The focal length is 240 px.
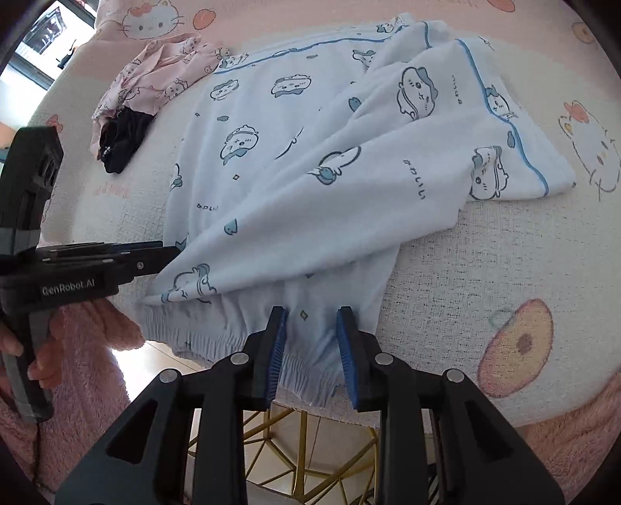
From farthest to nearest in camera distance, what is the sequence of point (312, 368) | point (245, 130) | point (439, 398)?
point (245, 130), point (312, 368), point (439, 398)

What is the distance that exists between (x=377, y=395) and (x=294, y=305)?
0.074 meters

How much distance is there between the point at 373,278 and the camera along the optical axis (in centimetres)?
12.3

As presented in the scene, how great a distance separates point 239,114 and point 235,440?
0.720 ft

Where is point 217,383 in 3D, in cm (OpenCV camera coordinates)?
(-3.0, 4.1, 6.7)

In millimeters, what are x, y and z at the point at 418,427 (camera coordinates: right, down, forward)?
(30, 46, 48)

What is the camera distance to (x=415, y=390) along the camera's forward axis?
0.062 metres

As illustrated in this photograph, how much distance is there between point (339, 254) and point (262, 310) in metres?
0.056

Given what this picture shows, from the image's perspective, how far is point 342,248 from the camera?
0.395ft

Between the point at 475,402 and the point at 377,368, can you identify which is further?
the point at 377,368

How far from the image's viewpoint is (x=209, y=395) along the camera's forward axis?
6.1 cm

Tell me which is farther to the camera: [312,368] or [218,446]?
[312,368]

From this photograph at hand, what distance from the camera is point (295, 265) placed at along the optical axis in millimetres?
125

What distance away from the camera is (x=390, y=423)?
0.051 m

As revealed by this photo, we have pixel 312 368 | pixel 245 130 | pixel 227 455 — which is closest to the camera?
pixel 227 455

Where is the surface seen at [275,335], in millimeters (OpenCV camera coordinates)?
(-14, 33, 100)

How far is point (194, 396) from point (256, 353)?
0.100 feet

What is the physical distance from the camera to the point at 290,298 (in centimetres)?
13.3

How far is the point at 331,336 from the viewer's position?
0.405 ft

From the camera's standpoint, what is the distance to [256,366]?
0.080 meters

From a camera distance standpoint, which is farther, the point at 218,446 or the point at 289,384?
the point at 289,384

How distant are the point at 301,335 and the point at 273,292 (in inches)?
1.15
